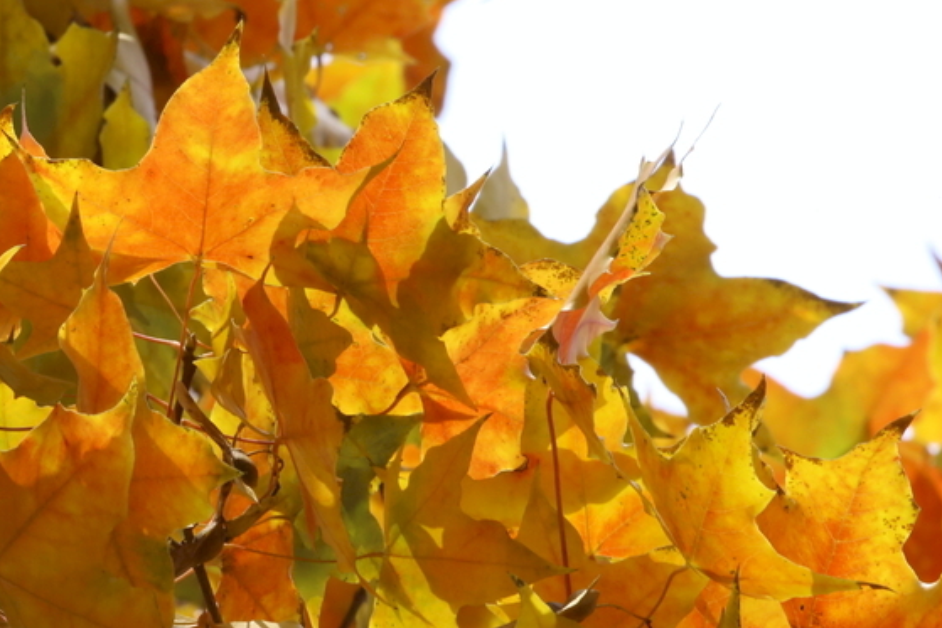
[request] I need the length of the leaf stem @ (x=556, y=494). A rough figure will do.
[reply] 47 mm.
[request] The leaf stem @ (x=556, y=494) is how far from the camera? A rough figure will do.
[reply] 383 mm.
